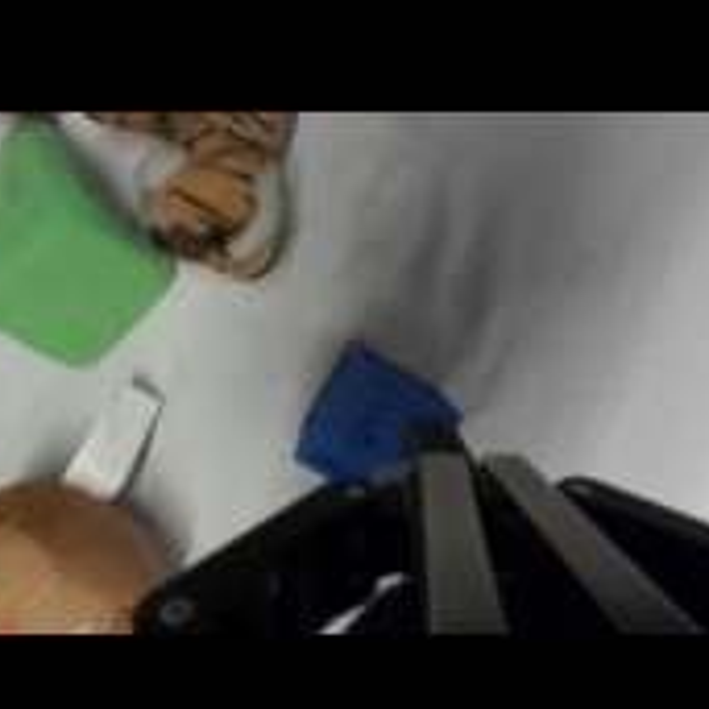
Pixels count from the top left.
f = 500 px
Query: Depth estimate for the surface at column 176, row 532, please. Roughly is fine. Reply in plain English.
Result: The depth is 27 centimetres.
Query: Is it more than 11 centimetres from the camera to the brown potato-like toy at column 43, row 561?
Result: Yes.
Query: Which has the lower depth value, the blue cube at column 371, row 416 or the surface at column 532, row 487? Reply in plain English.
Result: The surface at column 532, row 487 is in front.
